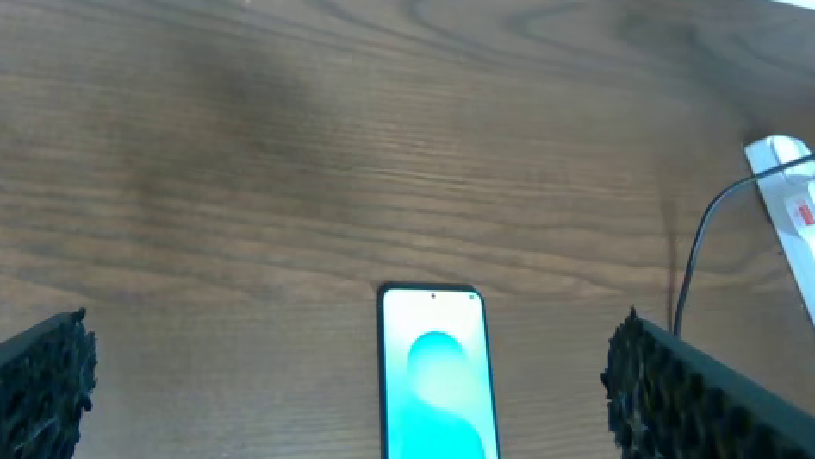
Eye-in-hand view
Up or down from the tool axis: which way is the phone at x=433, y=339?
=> Down
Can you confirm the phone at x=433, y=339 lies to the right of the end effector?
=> Yes
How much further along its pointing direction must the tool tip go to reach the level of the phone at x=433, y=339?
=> 8.0 inches
